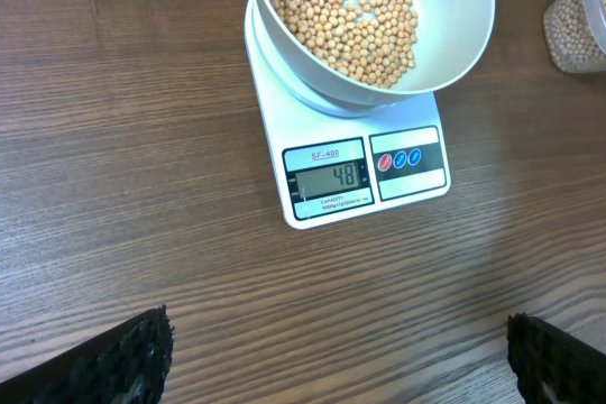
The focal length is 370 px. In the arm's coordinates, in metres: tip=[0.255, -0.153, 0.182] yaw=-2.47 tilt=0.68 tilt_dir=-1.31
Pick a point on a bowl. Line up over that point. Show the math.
Bowl: pixel (456, 21)
Where the gripper would land: (269, 283)
Offset right in the picture: about 0.124 m
Offset up in the picture: about 0.199 m
Picture right, in the arm's axes = (cos(yaw), sin(yaw)) = (cos(-2.47), sin(-2.47)) = (-0.783, -0.622)
Picture up, in the arm's axes = (-sin(yaw), cos(yaw)) = (0.622, -0.783)
Move = offset right * picture right + offset up * picture up = 0.124 * (-0.783, -0.622) + 0.199 * (0.622, -0.783) = (0.027, -0.233) m
Target = tip + move = (0.255, -0.153) + (0.027, -0.233) = (0.282, -0.386) m
Length of the move = sqrt(0.027^2 + (-0.233)^2) = 0.235 m
Lined up before the move (within 0.02 m)? 0.235 >= 0.02, so no
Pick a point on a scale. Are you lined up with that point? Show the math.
Scale: pixel (359, 156)
Where the gripper would land: (269, 283)
Offset right in the picture: about 0.065 m
Offset up in the picture: about 0.101 m
Picture right, in the arm's axes = (cos(yaw), sin(yaw)) = (cos(-2.47), sin(-2.47)) = (-0.783, -0.622)
Picture up, in the arm's axes = (-sin(yaw), cos(yaw)) = (0.622, -0.783)
Move = offset right * picture right + offset up * picture up = 0.065 * (-0.783, -0.622) + 0.101 * (0.622, -0.783) = (0.012, -0.120) m
Target = tip + move = (0.255, -0.153) + (0.012, -0.120) = (0.267, -0.273) m
Length of the move = sqrt(0.012^2 + (-0.120)^2) = 0.121 m
Lined up (within 0.02 m)? 0.121 >= 0.02, so no
